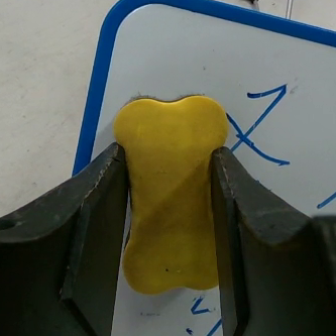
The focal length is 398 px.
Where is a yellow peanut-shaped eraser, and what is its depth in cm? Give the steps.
Position in the image: (168, 187)
Edge pixels: (169, 102), (180, 288)
Span in the image = √((180 − 169)² + (288 − 102)²) = 186 px
Physical span ≈ 7.0 cm
Depth = focal length × physical span ÷ span in the image = 398 × 7.0 ÷ 186 = 15.0 cm
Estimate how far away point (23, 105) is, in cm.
31.3
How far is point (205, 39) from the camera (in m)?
0.149
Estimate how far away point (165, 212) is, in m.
0.141
